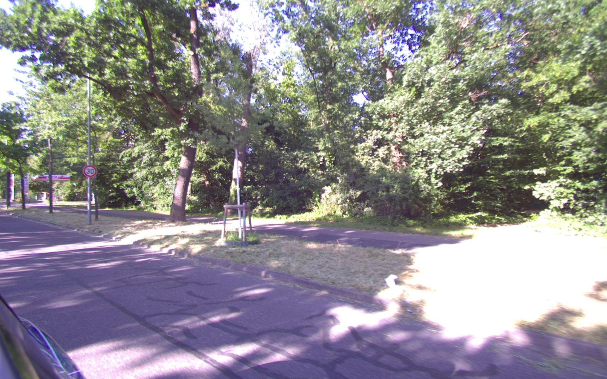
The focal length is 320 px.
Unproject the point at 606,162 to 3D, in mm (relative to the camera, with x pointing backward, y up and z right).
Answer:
(-11676, 939, 11385)

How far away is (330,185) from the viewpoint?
62.2 feet

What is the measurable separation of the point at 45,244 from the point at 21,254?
2.16m

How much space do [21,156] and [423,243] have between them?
38.5 metres

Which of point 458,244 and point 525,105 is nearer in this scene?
point 458,244

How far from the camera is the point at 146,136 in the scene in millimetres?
25030

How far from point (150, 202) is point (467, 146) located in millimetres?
25436

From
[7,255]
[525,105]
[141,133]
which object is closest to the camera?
[7,255]

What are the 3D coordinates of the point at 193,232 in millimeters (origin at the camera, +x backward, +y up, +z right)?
(-11509, -1577, -3852)

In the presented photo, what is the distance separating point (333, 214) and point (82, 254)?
429 inches

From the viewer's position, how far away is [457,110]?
11533 millimetres

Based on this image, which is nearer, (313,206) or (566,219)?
(566,219)

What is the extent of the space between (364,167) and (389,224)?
10.9 feet

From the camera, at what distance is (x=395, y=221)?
13105mm

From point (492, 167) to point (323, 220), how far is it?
1135cm

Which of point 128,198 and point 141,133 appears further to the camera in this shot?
point 128,198

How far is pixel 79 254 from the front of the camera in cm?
849

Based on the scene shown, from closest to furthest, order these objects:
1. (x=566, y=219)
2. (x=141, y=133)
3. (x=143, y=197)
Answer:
(x=566, y=219) < (x=141, y=133) < (x=143, y=197)

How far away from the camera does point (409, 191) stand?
12681 millimetres

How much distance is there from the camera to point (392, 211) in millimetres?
12880

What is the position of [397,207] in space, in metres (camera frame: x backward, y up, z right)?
(-13.85, -0.82, 4.33)

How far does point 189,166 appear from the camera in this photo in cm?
1531

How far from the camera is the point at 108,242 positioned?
1085cm
